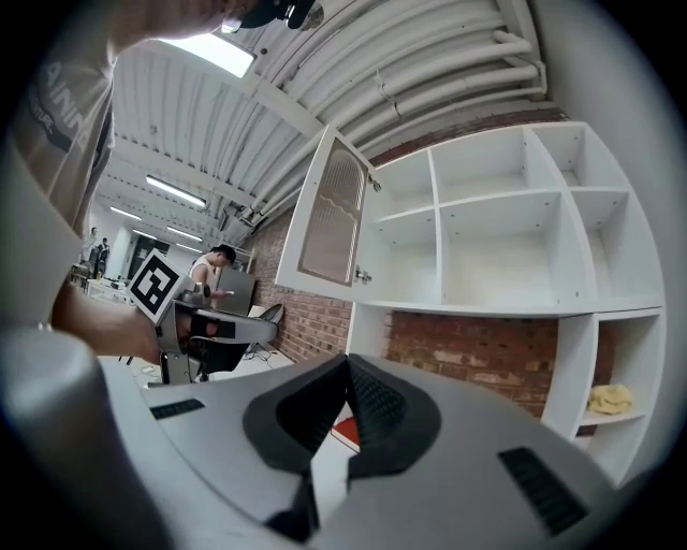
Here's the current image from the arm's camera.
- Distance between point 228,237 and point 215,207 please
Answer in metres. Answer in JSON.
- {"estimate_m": 1.13}
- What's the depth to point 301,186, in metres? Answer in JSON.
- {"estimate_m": 1.70}
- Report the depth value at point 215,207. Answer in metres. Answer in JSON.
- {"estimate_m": 2.92}
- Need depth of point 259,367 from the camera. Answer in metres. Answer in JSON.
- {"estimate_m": 0.92}
